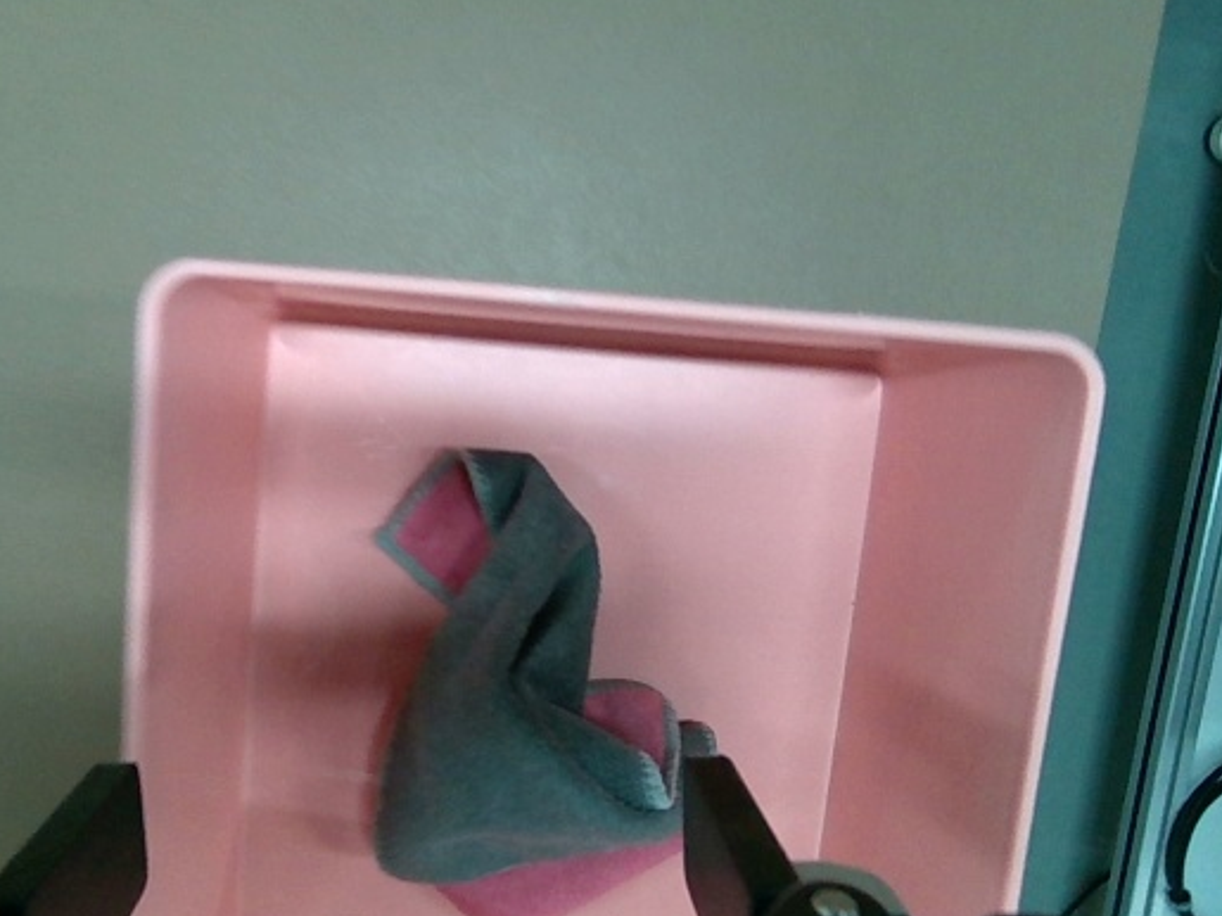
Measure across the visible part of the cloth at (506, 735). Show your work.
Physical size ≈ 15.7 cm
Endpoints: (387, 523), (597, 895)
Size in the image = √((597 - 387)² + (895 - 523)²) = 427 px
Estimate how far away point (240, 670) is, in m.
0.325
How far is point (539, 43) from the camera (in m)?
0.320
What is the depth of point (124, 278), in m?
0.326
